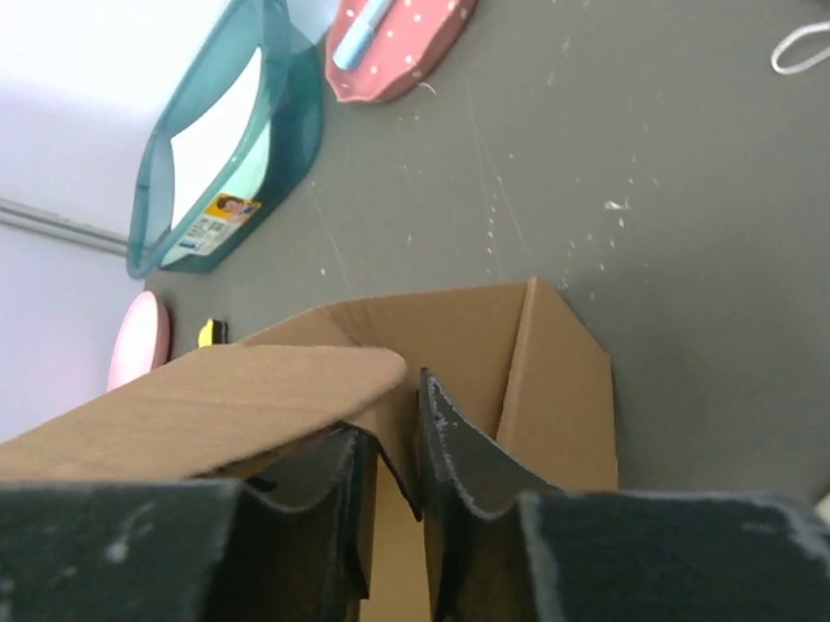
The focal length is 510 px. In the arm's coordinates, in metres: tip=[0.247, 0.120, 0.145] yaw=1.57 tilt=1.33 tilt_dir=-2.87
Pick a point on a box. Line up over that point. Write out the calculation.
Box: at (523, 368)
Where the gripper would land: (489, 401)
Error right in the picture: about 0.004 m
Error up in the picture: about 0.014 m
Picture right, in the arm's axes = (cos(yaw), sin(yaw)) = (cos(1.57), sin(1.57)) = (0.001, 1.000)
Picture up, in the arm's axes = (-sin(yaw), cos(yaw)) = (-1.000, 0.001)
Move = error right * picture right + error up * picture up = 0.004 * (0.001, 1.000) + 0.014 * (-1.000, 0.001) = (-0.014, 0.004) m
Target = tip + move = (0.247, 0.120) + (-0.014, 0.004) = (0.233, 0.124) m
Length of the move = sqrt((-0.014)^2 + 0.004^2) = 0.015 m
Lined up to begin with (within 0.02 m)? 0.015 < 0.02, so yes
